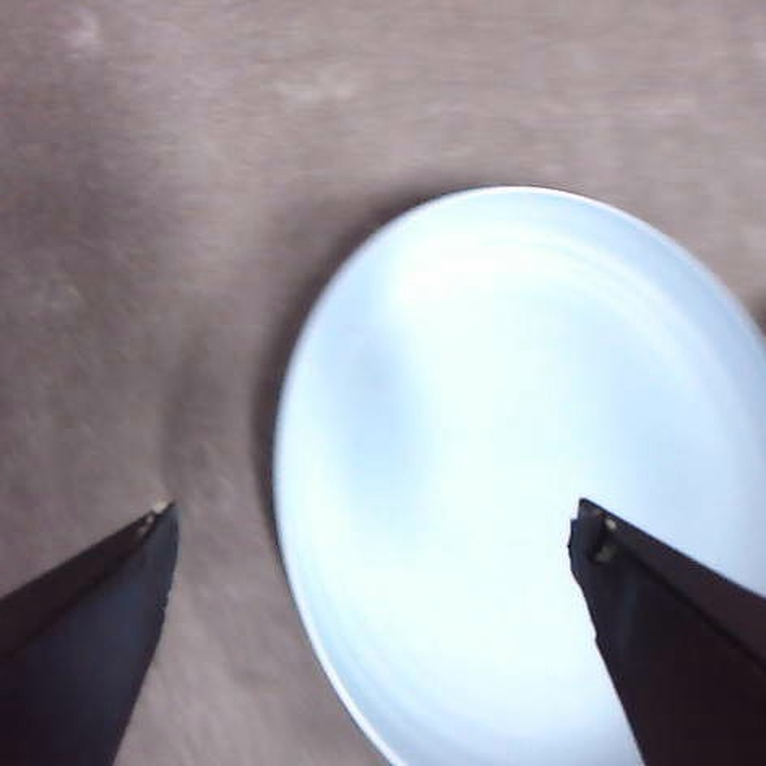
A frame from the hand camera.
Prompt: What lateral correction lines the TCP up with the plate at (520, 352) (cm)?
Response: 5.1 to the right

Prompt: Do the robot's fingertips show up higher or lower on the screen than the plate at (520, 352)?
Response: lower

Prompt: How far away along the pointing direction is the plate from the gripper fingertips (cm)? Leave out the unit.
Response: 14.8

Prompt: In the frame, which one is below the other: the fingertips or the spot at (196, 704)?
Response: the spot at (196, 704)

